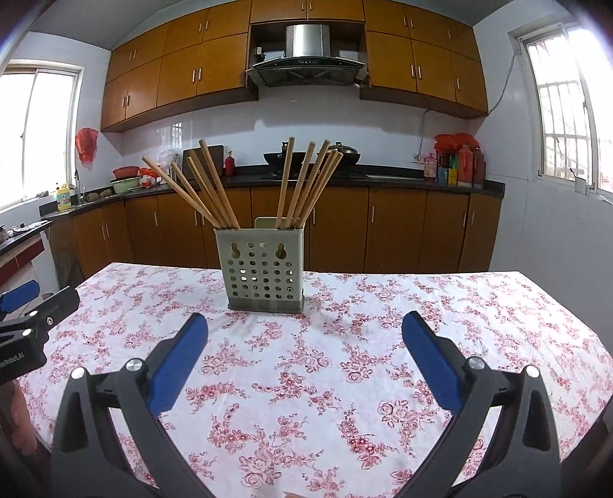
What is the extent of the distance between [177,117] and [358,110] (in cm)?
167.4

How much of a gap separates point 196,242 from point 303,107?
138.4 cm

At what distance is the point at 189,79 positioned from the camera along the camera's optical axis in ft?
4.291

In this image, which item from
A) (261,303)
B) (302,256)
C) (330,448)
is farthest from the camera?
(261,303)

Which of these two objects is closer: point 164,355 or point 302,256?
point 164,355

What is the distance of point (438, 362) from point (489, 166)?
7.156ft

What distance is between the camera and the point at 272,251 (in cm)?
33.1

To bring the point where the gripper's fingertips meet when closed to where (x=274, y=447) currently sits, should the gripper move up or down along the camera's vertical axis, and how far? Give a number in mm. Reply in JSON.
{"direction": "down", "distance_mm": 144}

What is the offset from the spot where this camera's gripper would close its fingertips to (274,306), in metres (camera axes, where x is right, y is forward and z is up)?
(-0.050, 0.238, -0.054)

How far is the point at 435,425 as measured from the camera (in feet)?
0.534

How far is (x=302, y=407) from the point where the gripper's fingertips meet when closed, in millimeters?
147

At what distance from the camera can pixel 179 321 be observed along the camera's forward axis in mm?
330

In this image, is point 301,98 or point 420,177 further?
point 420,177

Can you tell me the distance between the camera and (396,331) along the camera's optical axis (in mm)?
320

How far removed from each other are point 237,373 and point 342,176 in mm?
1454

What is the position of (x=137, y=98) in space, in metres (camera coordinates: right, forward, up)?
(-1.472, 1.337, 1.331)

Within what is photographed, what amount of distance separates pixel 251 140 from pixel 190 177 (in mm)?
647

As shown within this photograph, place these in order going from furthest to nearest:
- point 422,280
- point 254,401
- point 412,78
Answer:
point 412,78
point 422,280
point 254,401

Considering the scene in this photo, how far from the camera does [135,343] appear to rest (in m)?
0.263

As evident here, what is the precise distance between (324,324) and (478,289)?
365 millimetres

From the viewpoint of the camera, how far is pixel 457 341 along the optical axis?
0.908 ft

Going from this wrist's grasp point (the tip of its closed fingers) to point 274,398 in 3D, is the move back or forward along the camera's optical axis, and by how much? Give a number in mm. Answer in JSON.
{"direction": "forward", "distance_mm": 86}

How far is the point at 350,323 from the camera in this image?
344 mm

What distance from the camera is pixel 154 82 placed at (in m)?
1.294

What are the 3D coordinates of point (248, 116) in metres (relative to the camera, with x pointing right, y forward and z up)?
(-0.496, 1.756, 1.153)

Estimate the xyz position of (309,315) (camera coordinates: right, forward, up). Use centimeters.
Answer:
(0.6, 36.3, -10.4)

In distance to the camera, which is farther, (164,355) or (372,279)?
(372,279)
